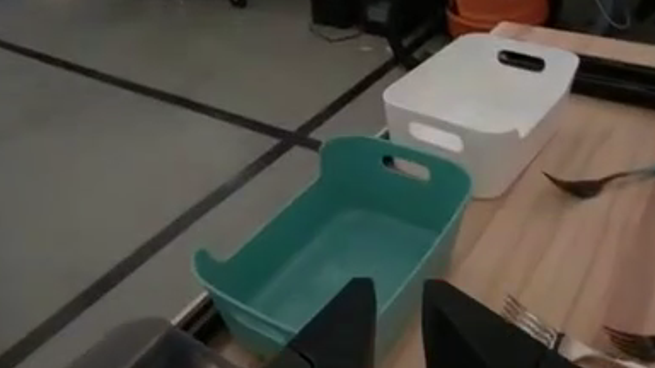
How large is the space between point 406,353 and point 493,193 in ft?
0.66

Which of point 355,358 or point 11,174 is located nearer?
point 355,358

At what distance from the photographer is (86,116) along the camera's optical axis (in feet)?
8.51

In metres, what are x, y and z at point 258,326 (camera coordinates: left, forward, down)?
(0.044, 0.351, 0.091)

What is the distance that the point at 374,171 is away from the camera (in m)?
0.49

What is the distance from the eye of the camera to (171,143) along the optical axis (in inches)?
92.26

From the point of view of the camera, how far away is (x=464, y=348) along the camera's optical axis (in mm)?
76

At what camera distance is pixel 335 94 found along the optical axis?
255.2 centimetres

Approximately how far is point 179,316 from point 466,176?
24.9 centimetres

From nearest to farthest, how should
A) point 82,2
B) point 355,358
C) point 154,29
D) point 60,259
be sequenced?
point 355,358 → point 60,259 → point 154,29 → point 82,2

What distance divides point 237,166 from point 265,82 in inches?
27.55

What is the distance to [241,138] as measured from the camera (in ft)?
7.61

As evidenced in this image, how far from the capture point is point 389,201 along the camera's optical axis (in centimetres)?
49.7

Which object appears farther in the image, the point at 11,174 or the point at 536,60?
the point at 11,174

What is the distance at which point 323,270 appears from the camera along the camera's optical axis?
1.521 ft

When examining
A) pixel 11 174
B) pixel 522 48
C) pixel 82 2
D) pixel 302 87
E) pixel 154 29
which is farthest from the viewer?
pixel 82 2

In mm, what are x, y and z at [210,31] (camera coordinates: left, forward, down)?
(681, 3325, -891)

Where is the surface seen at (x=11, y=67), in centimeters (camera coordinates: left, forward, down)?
(173.5, 314.6, -63.8)

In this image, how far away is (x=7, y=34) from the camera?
3545mm

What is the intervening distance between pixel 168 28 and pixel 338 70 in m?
1.26

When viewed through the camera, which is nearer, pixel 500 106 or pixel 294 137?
pixel 500 106

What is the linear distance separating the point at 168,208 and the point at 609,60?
160.3 centimetres

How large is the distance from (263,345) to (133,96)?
257.4 centimetres
